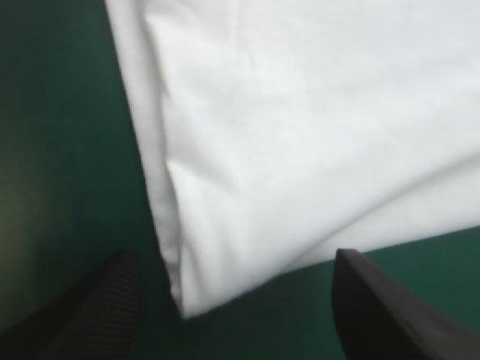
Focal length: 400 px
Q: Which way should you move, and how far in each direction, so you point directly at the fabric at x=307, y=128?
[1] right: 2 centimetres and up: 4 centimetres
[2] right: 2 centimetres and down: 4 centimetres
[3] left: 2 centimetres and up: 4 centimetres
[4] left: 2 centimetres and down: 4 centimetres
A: 1
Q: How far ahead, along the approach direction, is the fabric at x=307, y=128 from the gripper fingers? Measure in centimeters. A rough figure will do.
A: 3 centimetres.
